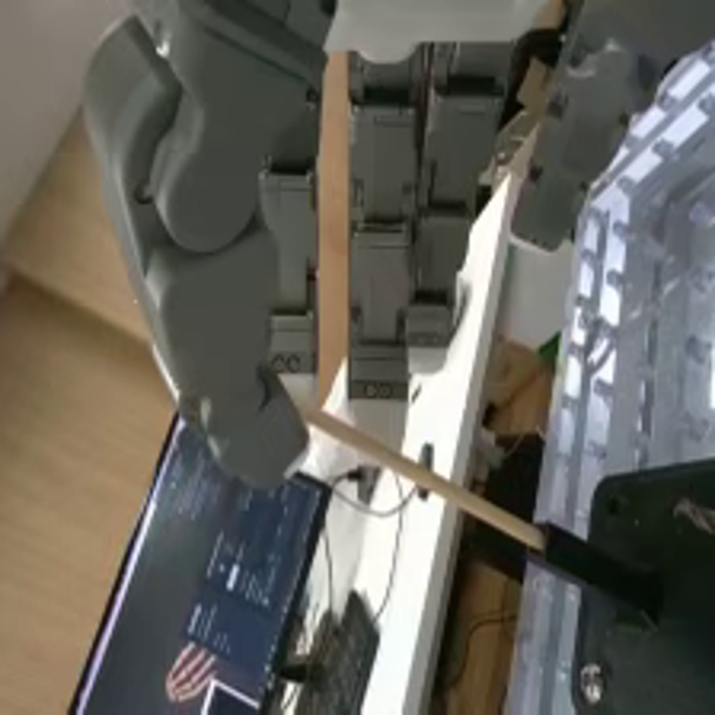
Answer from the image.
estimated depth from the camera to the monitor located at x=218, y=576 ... 80.0 centimeters
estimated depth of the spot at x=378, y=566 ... 69.8 centimeters
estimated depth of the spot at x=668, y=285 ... 20.7 centimeters
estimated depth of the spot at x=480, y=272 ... 66.5 centimeters
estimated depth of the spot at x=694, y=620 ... 13.4 centimeters
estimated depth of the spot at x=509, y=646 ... 153.6 centimeters
